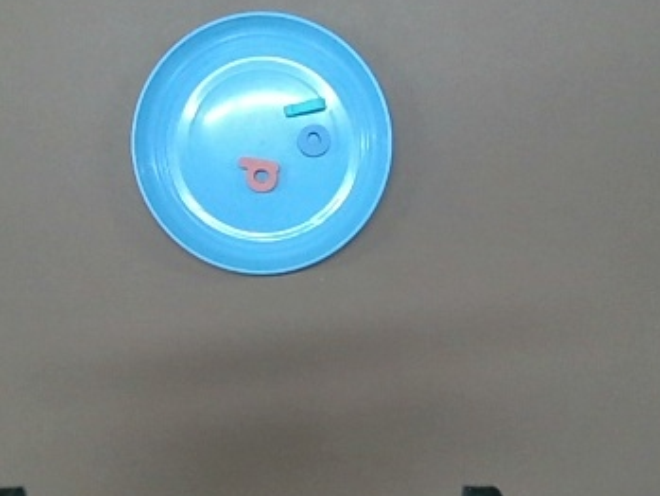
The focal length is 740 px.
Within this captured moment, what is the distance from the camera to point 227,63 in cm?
56.0

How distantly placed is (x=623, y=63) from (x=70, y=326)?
0.49 meters

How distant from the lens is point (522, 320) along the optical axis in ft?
1.97

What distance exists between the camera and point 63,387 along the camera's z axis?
588 mm

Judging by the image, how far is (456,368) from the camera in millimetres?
602

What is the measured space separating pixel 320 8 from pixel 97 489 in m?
0.43

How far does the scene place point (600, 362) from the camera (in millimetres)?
607

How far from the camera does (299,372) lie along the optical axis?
0.60 metres

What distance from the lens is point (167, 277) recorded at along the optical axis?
583mm

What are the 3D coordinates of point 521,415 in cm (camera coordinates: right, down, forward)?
(15.4, 13.6, 60.8)

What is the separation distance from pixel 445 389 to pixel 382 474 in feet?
0.28

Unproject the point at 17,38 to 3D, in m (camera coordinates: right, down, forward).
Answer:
(-0.245, -0.164, 0.557)

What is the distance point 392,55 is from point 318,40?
6.2 centimetres

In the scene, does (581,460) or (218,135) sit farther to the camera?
(581,460)

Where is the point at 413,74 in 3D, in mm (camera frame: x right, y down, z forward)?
(64, -136, 576)

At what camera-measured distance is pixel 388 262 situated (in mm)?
590

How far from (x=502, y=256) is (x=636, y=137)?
14.2 centimetres

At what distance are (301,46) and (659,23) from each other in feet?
0.93

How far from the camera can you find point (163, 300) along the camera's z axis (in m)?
0.58

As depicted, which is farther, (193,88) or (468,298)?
(468,298)

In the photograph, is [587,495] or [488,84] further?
[587,495]
